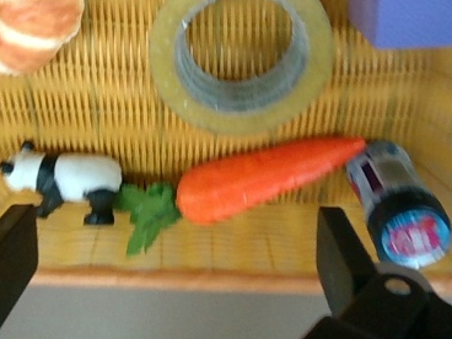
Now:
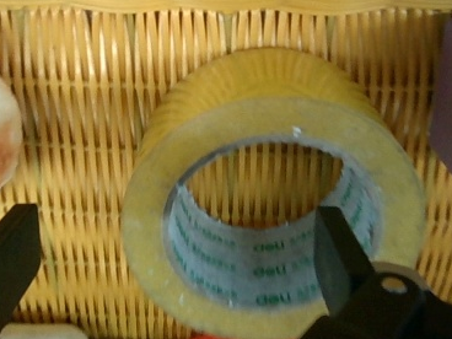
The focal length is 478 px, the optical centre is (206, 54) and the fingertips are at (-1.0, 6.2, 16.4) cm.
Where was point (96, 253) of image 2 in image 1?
[126, 103]
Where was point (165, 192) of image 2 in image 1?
[176, 27]
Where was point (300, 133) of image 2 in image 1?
out of view
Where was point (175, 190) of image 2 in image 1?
[182, 26]
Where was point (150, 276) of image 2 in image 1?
[166, 88]
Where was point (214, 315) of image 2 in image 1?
[206, 115]
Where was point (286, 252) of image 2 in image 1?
[254, 88]
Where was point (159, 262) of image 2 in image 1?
[171, 77]
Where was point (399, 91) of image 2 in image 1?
out of view
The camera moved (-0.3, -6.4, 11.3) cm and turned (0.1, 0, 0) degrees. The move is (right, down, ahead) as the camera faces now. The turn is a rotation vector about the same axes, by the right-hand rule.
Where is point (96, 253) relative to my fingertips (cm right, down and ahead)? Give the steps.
In image 1: (126, 103)
Lens distortion: small
Corrected for the turn = (126, 103) rotated by (-0.1, 0, 0) degrees = (126, 104)
Shift in y = 104 - 253 = -149 px
Pixels from centre = 104 - 54 = 50 px
Depth = (focal length * move down - pixels from centre * move ahead) / shift = (478 * (-6.4) - 50 * 11.3) / (-149) = (-3059.2 - 565) / (-149) = -3624.2 / (-149) = 24.3 cm
Right of the camera = (x - centre x) * depth / focal length = (96 - 206) * 24.3 / 478 = -5.6 cm
Down from the camera = (y - centre y) * depth / focal length = (253 - 54) * 24.3 / 478 = 10.1 cm
From the fingertips = (right, down, depth) - fingertips = (-5.6, 10.1, 24.3) - (-1.0, 6.2, 16.4) = (-4.6, 3.9, 7.9) cm
Between the fingers? no
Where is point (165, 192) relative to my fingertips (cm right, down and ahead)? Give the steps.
In image 1: (176, 27)
Lens distortion: small
Corrected for the turn = (176, 27) rotated by (-0.1, 0, 0) degrees = (176, 28)
Shift in y = 28 - 192 = -164 px
Pixels from centre = 28 - 54 = -26 px
Depth = (focal length * move down - pixels from centre * move ahead) / shift = (478 * (-6.4) - (-26) * 11.3) / (-164) = (-3059.2 - (-293.8)) / (-164) = -2765.4 / (-164) = 16.9 cm
Right of the camera = (x - centre x) * depth / focal length = (165 - 206) * 16.9 / 478 = -1.4 cm
Down from the camera = (y - centre y) * depth / focal length = (192 - 54) * 16.9 / 478 = 4.9 cm
From the fingertips = (right, down, depth) - fingertips = (-1.4, 4.9, 16.9) - (-1.0, 6.2, 16.4) = (-0.4, -1.3, 0.5) cm
Between the fingers? maybe
